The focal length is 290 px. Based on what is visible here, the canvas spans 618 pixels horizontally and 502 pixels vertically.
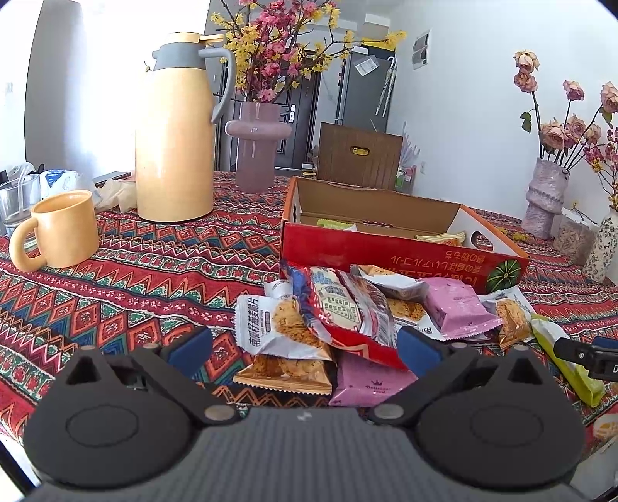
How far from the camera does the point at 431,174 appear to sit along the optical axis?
5.962ft

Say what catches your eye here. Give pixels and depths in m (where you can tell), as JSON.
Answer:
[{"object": "white cracker packet", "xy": [279, 324], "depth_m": 0.204}, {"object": "tall yellow thermos", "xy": [177, 136], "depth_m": 0.373}, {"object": "open red cardboard box", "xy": [401, 255], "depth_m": 0.295}, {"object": "yellow mug", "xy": [62, 228], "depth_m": 0.253}, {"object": "red-and-clear packet", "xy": [344, 312]}]

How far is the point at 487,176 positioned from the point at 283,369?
1435 millimetres

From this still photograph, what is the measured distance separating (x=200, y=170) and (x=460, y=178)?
4.939ft

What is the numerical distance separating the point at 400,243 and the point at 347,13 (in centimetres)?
437.1

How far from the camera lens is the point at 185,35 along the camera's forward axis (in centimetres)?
31.4

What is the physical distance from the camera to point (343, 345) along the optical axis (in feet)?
0.55

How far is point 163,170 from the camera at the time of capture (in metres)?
0.39

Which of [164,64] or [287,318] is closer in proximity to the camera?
[287,318]

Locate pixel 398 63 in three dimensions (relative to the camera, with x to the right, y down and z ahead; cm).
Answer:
(100.7, -210.2, 250.3)

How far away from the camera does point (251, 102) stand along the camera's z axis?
1.771 feet

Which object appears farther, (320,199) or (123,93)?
(123,93)

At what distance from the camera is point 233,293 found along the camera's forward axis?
28.4 centimetres

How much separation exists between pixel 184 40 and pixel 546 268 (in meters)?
0.80

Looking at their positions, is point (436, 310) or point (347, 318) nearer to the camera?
point (347, 318)

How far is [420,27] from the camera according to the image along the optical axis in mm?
1828

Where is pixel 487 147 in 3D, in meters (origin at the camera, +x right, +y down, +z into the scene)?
(0.917, -0.555, 1.164)

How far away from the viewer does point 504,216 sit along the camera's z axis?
0.81 m
